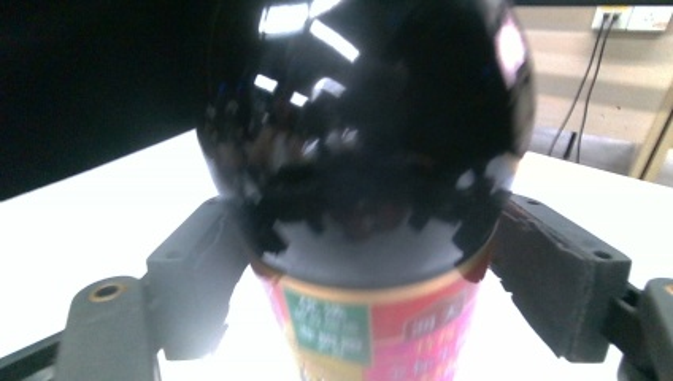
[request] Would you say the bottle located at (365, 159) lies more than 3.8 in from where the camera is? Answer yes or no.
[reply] No.
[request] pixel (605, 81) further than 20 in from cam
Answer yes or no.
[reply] Yes.
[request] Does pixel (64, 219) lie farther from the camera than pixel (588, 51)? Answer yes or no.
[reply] No.
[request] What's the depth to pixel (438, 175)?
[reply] About 2.0 in.
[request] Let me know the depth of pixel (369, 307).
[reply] Maybe 2.5 in.
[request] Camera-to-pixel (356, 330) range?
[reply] Roughly 2.6 in from the viewpoint.
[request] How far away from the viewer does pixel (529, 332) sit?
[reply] 7.3 in, roughly.
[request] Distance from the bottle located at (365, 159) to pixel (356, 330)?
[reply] 1.4 in
